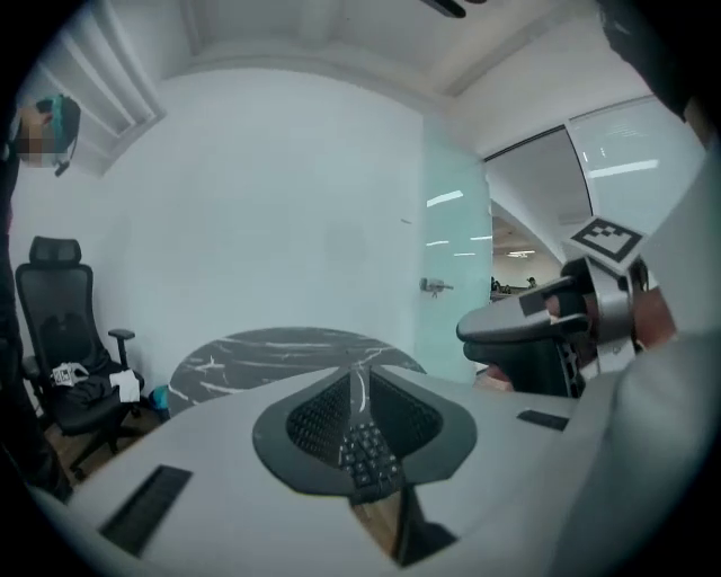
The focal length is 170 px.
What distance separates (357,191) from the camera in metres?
0.93

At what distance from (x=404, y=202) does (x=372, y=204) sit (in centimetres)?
23.8

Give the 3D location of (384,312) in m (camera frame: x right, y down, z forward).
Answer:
(0.163, 0.168, 1.010)

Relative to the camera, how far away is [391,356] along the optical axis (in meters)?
0.64

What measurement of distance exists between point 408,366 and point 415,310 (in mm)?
509

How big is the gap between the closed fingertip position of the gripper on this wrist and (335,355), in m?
0.55

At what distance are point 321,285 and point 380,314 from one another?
0.39 metres

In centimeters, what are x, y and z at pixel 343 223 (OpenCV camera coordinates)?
(-8.3, -34.5, 92.1)

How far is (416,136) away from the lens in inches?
40.00

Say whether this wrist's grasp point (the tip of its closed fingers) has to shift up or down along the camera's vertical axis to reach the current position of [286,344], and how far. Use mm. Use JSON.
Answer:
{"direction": "down", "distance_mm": 190}

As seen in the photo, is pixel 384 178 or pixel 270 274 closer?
pixel 270 274

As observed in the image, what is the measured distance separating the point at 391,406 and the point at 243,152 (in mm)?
1210

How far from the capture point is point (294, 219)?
2.744ft

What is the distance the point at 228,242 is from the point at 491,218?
2023 millimetres

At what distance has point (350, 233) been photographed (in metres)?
0.94

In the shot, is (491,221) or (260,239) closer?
(260,239)

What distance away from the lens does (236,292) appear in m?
0.76

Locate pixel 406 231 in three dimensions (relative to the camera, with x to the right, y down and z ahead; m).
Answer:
(0.311, -0.344, 1.045)

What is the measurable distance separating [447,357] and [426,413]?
127.6cm

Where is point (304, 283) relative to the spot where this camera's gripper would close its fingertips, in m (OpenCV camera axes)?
(-0.287, -0.062, 0.763)

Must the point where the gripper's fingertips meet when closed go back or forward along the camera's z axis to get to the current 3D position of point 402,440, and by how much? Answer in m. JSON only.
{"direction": "back", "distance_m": 0.038}

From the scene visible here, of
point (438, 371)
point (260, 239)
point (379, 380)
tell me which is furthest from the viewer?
point (438, 371)

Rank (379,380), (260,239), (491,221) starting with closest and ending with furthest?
(379,380)
(260,239)
(491,221)

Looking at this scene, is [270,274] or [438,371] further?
[438,371]

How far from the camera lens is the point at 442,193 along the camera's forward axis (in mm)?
1101

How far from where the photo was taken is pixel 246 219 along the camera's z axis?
2.465 feet

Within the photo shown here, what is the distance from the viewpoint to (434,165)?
107.3 cm
